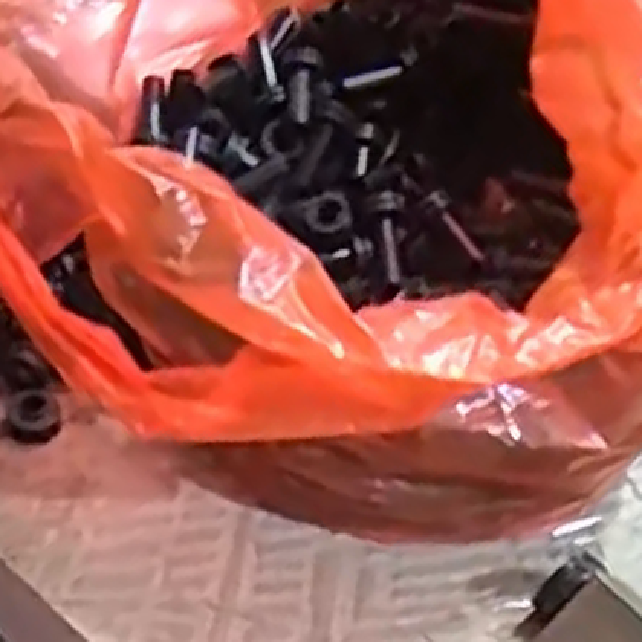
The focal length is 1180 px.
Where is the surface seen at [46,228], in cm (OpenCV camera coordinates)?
(-8.9, -3.0, 37.7)

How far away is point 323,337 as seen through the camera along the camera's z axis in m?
0.313

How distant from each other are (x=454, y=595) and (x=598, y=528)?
61mm

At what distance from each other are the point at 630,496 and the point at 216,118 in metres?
0.217

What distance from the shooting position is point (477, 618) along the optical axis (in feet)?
1.244

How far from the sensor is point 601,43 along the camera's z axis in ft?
1.318

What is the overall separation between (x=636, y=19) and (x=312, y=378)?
0.165 m

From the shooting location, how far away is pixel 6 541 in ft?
1.243

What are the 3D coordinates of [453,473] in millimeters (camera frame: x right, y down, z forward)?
(40, 47, 370)

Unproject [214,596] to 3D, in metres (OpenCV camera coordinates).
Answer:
(-0.034, 0.087, 0.371)

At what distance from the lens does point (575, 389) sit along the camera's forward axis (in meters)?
0.371

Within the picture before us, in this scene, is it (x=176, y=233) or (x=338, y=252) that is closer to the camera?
(x=176, y=233)

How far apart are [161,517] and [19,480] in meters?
0.051

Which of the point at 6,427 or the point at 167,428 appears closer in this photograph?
the point at 167,428

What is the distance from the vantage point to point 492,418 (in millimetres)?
363

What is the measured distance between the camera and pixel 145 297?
41.7cm

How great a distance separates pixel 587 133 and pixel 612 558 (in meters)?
0.140

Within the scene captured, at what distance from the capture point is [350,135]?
1.648ft

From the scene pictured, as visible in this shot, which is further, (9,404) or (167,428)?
(9,404)

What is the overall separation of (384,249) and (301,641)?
0.568ft

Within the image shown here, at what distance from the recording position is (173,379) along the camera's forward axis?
34.4 centimetres

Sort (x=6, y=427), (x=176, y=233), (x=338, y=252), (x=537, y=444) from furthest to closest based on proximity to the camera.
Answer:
(x=338, y=252), (x=6, y=427), (x=537, y=444), (x=176, y=233)

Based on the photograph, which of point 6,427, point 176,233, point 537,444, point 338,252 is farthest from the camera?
point 338,252
